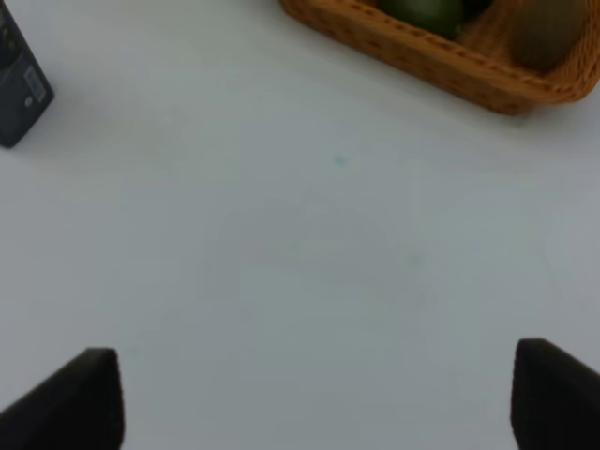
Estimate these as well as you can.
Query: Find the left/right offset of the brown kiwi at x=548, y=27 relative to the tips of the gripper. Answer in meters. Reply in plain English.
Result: Taken left-right from the claw, the brown kiwi at x=548, y=27 is located 0.195 metres right.
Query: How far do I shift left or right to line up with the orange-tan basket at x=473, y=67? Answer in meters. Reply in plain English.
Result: With respect to the gripper tips, the lateral displacement of the orange-tan basket at x=473, y=67 is 0.124 metres right.
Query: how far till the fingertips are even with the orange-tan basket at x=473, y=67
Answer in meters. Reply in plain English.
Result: The axial distance from the jaws to the orange-tan basket at x=473, y=67 is 0.330 metres.
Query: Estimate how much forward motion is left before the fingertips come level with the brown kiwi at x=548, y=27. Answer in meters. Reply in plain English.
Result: Depth-wise, along the approach, the brown kiwi at x=548, y=27 lies in front of the fingers by 0.382 metres.
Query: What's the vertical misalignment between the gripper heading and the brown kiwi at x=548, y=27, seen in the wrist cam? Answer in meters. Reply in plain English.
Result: For the arm to point straight at the brown kiwi at x=548, y=27, its up/down shift in the gripper's own frame is 0.049 metres up.
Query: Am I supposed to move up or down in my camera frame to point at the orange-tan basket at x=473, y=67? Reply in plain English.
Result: In this camera frame, the fingers aim at the orange-tan basket at x=473, y=67 once they move up.
